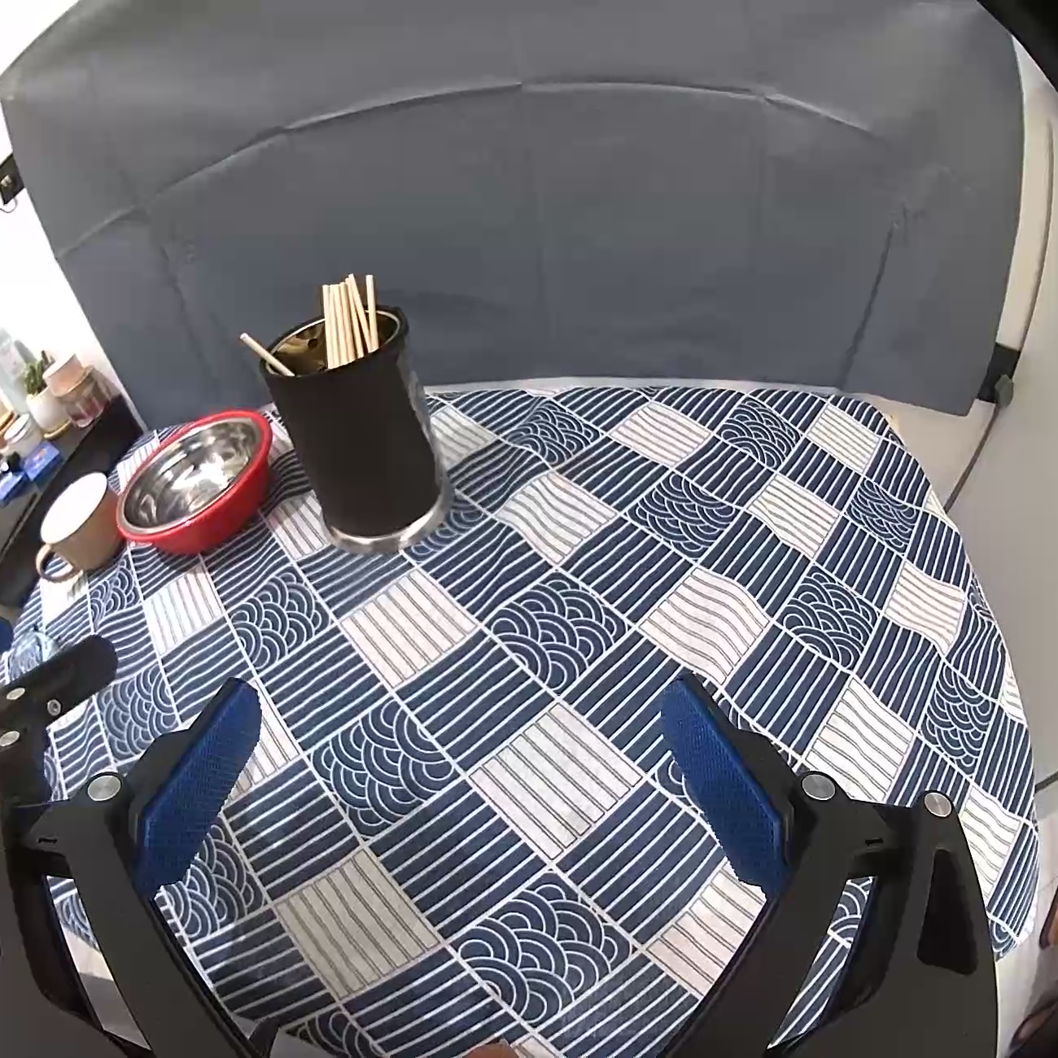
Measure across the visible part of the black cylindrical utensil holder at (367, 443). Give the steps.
Physical span ≈ 9.8 cm
Edge pixels: (296, 449), (427, 417)
Span in the image = sqrt((427 - 296)^2 + (449 - 417)^2) = 135 px
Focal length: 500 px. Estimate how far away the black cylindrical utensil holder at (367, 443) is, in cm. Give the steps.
Distance = focal length * physical span / span in the image = 500 * 9.8 / 135 = 36.3 cm
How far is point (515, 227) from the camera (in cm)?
38.7
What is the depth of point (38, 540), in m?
0.465
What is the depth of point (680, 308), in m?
0.419
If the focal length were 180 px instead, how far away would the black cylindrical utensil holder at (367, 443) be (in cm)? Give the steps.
Distance = focal length * physical span / span in the image = 180 * 9.8 / 135 = 13.1 cm
